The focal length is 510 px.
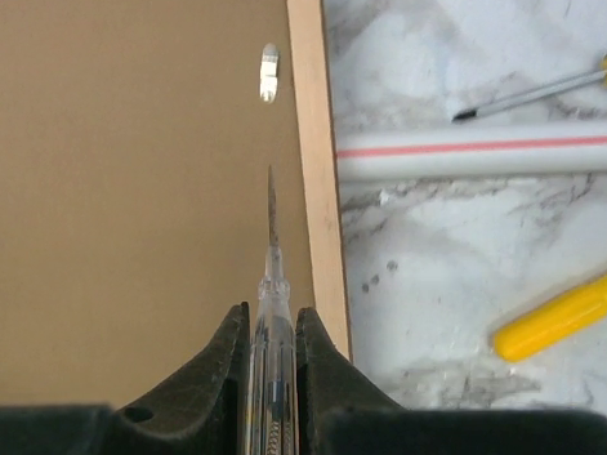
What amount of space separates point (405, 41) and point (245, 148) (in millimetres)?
104

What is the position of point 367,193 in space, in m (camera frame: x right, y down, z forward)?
(0.035, -0.018, 0.276)

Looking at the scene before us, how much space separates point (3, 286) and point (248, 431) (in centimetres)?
23.9

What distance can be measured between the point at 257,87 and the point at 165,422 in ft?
0.666

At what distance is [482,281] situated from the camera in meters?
0.268

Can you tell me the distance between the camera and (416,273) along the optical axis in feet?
0.896

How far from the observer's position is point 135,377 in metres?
0.271

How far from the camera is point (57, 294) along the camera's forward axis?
0.889ft

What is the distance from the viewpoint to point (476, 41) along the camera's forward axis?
0.874 feet

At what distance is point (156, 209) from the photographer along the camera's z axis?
0.258 metres

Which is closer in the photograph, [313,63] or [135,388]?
[313,63]

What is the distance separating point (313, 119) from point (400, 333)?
12.7 centimetres

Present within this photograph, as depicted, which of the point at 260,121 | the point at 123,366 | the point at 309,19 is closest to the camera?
the point at 309,19

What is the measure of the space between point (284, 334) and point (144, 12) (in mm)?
199

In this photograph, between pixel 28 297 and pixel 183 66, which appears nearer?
pixel 183 66

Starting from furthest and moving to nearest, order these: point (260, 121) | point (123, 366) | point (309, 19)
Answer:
1. point (123, 366)
2. point (260, 121)
3. point (309, 19)

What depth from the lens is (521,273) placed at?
0.265 m

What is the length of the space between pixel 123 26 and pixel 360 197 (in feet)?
0.486

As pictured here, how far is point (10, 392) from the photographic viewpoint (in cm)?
28.2

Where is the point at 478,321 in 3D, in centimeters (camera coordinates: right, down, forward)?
(9.4, 5.1, 26.9)

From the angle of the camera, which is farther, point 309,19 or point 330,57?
point 330,57

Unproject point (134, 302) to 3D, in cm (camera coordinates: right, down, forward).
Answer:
(-8.9, 3.9, 26.3)

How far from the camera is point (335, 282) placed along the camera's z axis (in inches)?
9.14
